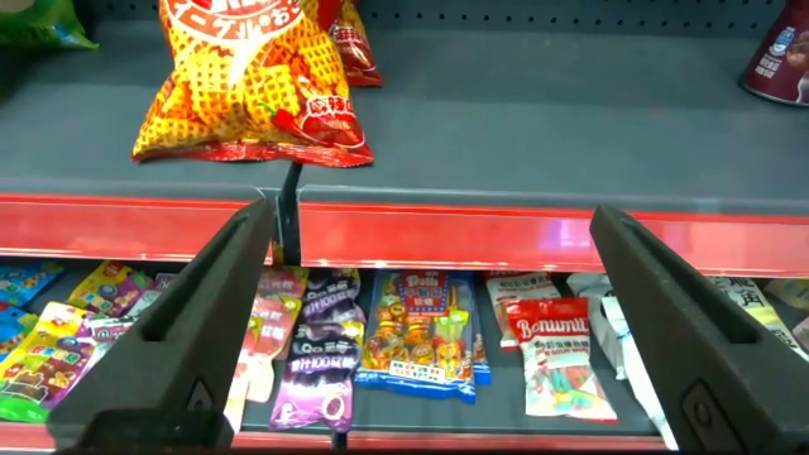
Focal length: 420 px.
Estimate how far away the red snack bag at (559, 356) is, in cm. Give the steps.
Physical size ~ 14.1 cm
Edge pixels: (549, 299), (571, 417)
Size in pixels = sqrt((571 - 549)**2 + (417 - 299)**2) = 120 px
Distance = focal length * physical size / size in pixels = 420 * 14.1 / 120 = 49.4 cm
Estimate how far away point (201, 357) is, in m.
0.078
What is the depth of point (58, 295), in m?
0.557
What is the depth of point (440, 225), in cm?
21.6
